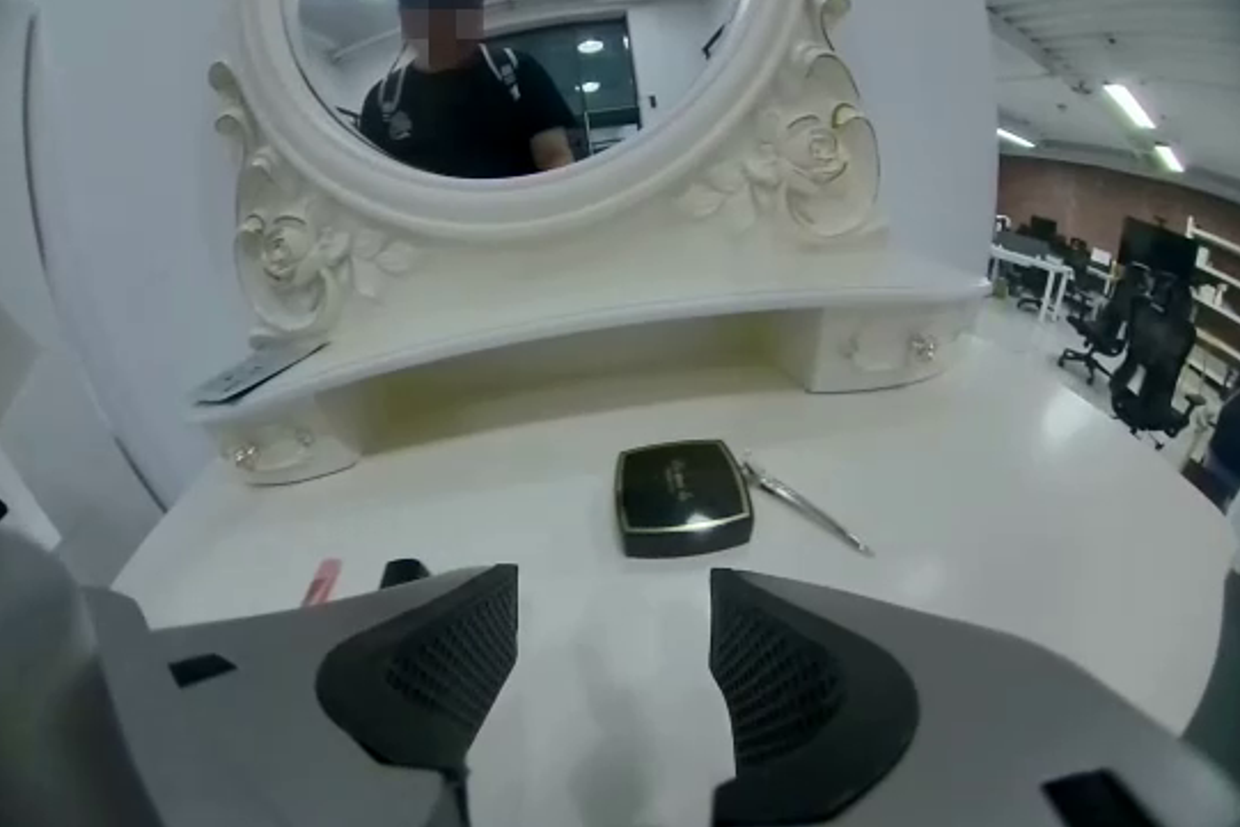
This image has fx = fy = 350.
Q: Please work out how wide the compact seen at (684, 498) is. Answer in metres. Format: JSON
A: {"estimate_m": 0.067}
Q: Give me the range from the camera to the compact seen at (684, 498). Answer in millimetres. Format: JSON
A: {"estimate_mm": 165}
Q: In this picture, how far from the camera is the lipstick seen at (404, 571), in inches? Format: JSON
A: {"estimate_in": 5.6}
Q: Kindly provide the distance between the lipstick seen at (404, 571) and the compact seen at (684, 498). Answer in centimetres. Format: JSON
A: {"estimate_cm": 14.1}
